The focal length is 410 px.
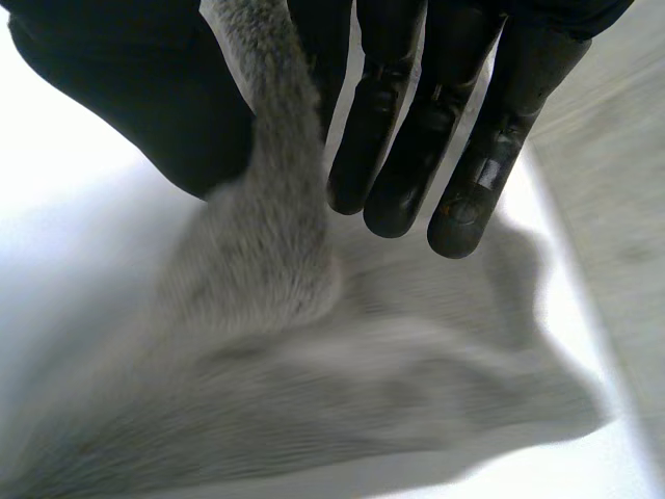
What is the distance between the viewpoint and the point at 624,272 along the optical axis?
0.503 m

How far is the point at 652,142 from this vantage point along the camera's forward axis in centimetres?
49.2

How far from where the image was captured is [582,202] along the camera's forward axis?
1.781 feet

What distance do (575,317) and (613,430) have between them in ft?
0.398

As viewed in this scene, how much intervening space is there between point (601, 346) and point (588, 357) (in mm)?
62

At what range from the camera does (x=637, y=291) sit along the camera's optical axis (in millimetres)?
492

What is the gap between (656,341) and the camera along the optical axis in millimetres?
476

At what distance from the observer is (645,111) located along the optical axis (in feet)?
1.636

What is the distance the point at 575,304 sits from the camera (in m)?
0.490

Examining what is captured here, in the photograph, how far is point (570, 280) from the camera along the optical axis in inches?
20.32

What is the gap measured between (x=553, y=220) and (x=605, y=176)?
0.269 ft

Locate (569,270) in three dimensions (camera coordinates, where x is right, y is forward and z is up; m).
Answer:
(0.313, 0.528, -0.032)

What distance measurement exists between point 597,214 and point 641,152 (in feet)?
0.287

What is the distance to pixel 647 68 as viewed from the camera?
0.501 metres

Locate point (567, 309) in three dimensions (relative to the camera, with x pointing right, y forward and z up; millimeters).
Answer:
(275, 468, -73)

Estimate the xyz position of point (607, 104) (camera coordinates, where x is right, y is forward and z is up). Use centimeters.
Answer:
(36.4, 52.9, 18.5)

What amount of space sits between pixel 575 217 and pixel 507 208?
15.4cm

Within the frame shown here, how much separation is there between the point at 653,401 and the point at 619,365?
4.8cm
